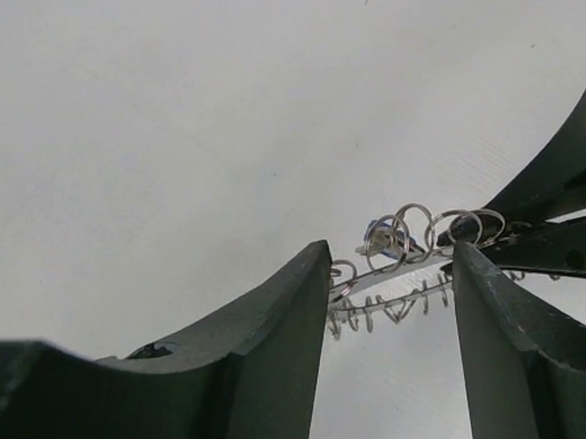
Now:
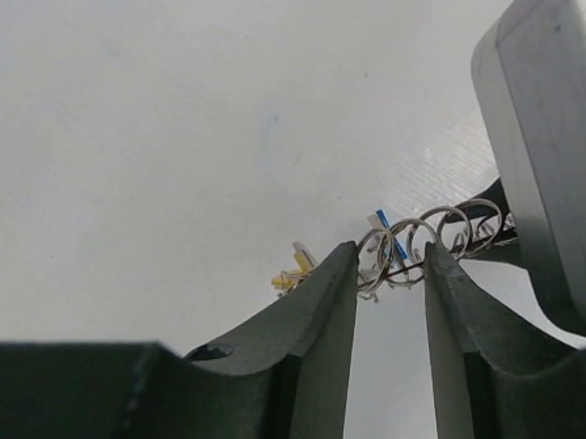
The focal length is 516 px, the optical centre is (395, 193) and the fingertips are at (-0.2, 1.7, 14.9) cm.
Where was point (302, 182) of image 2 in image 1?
[292, 231]
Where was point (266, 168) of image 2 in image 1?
[261, 216]
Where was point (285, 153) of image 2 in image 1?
[279, 205]
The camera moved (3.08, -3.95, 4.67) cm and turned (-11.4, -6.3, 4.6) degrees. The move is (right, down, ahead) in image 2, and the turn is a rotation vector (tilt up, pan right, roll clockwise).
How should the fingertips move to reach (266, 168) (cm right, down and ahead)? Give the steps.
Match in image 1: (261, 216)
Lens distortion: small
Without the rotation = (261, 216) rotated by (11.4, 6.3, -4.6) degrees = (317, 122)
Shift in x = 317 - 266 = 51 px
Pixels from centre = 317 - 395 = -78 px
Depth = (focal length * move right - pixels from centre * move ahead) / shift = (516 * 3.08 - (-78) * 4.67) / 51 = (1589.28 - (-364.26)) / 51 = 1953.54 / 51 = 38.3 cm
Right of the camera = (x - centre x) * depth / focal length = (266 - 395) * 38.3 / 516 = -9.6 cm
Down from the camera = (y - centre y) * depth / focal length = (168 - 193) * 38.3 / 516 = -1.9 cm
From the fingertips = (right, down, depth) - fingertips = (-9.6, -1.9, 38.3) - (-0.2, 1.7, 14.9) = (-9.4, -3.6, 23.4) cm
If I closed now, would that point be between the fingertips? no
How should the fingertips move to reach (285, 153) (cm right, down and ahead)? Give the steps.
Match in image 1: (279, 205)
Lens distortion: small
Without the rotation = (279, 205) rotated by (11.4, 6.3, -4.6) degrees = (334, 109)
Shift in x = 334 - 285 = 49 px
Pixels from centre = 334 - 395 = -61 px
Depth = (focal length * move right - pixels from centre * move ahead) / shift = (516 * 3.08 - (-61) * 4.67) / 49 = (1589.28 - (-284.87)) / 49 = 1874.15 / 49 = 38.2 cm
Right of the camera = (x - centre x) * depth / focal length = (285 - 395) * 38.2 / 516 = -8.1 cm
Down from the camera = (y - centre y) * depth / focal length = (153 - 193) * 38.2 / 516 = -3.0 cm
From the fingertips = (right, down, depth) - fingertips = (-8.1, -3.0, 38.2) - (-0.2, 1.7, 14.9) = (-7.9, -4.7, 23.3) cm
If I closed now, would that point be between the fingertips? no
